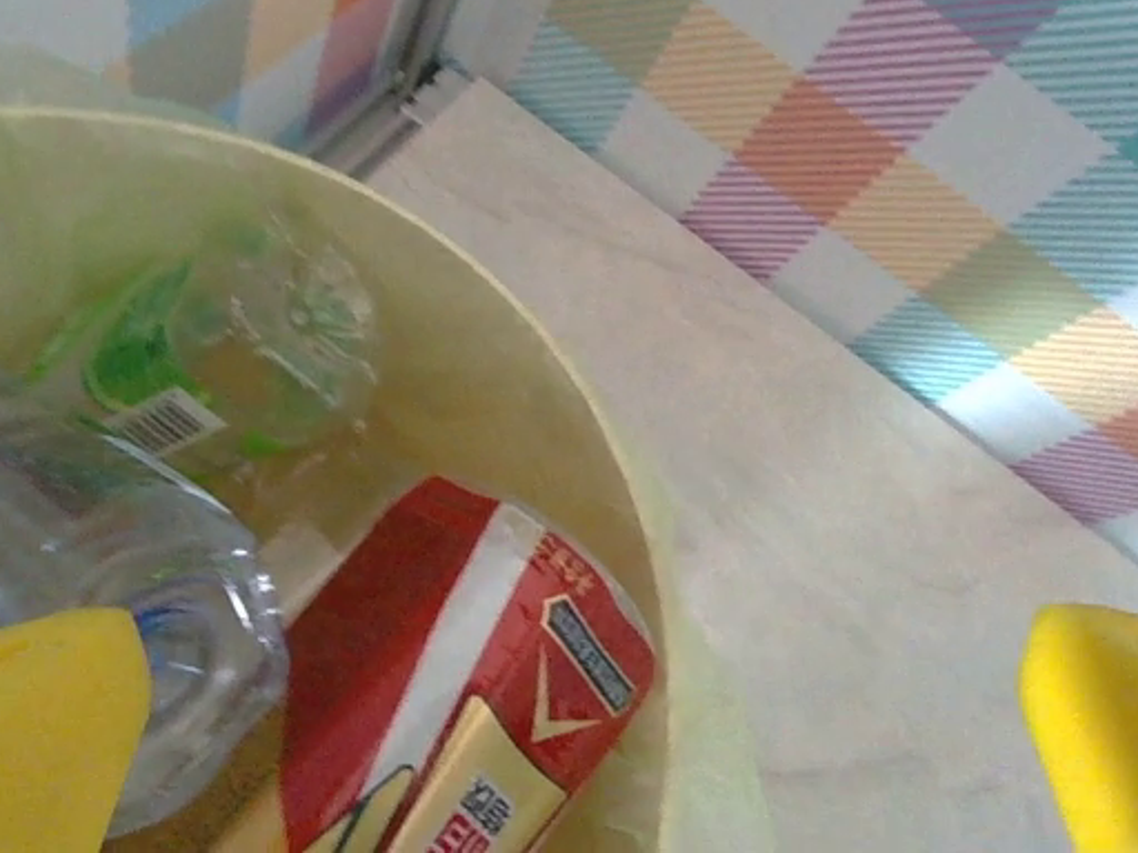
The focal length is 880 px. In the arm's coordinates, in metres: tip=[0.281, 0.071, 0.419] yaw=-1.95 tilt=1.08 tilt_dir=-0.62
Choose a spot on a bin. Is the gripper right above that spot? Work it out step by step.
Bin: pixel (32, 185)
Going straight down, the gripper lands at: (381, 754)
Offset right in the picture ≈ -0.101 m
Offset up in the picture ≈ 0.135 m
Picture right, in the arm's axes = (cos(yaw), sin(yaw)) = (cos(-1.95), sin(-1.95)) = (-0.370, -0.929)
Picture up, in the arm's axes = (-sin(yaw), cos(yaw)) = (0.929, -0.370)
Move = offset right × picture right + offset up × picture up = -0.101 × (-0.370, -0.929) + 0.135 × (0.929, -0.370) = (0.163, 0.044) m
New position = tip + move = (0.281, 0.071) + (0.163, 0.044) = (0.444, 0.115) m
Length of the move = √(0.163² + 0.044²) = 0.169 m
Lined up (within 0.02 m)? 0.169 ≥ 0.02, so no
